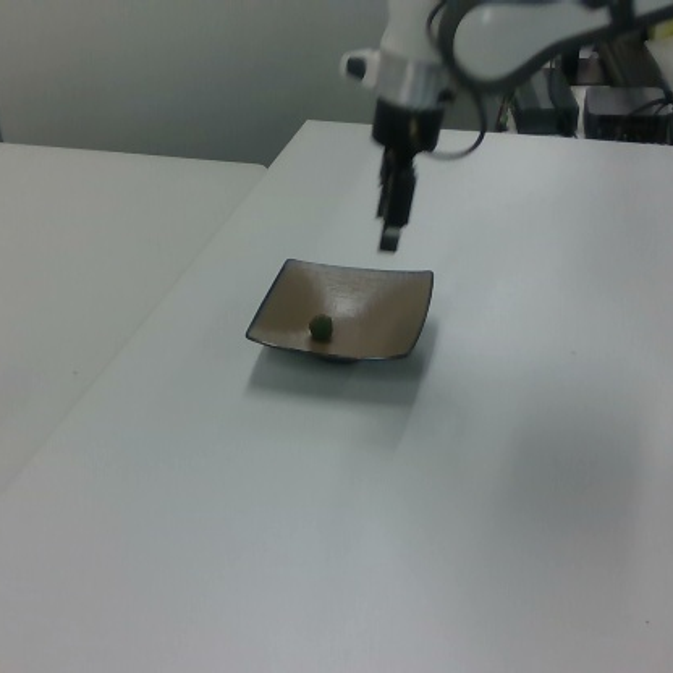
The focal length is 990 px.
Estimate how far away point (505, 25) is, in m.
0.875
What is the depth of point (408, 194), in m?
1.064
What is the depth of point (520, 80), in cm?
90.8
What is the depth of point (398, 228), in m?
1.103
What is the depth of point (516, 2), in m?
0.870
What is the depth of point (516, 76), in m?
0.905
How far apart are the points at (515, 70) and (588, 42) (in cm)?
6.5
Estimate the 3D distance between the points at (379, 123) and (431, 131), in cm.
5.7
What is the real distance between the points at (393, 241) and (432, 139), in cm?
11.8
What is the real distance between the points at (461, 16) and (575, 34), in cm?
10.1
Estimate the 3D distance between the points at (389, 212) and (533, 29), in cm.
25.8
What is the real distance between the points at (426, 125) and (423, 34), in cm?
9.8
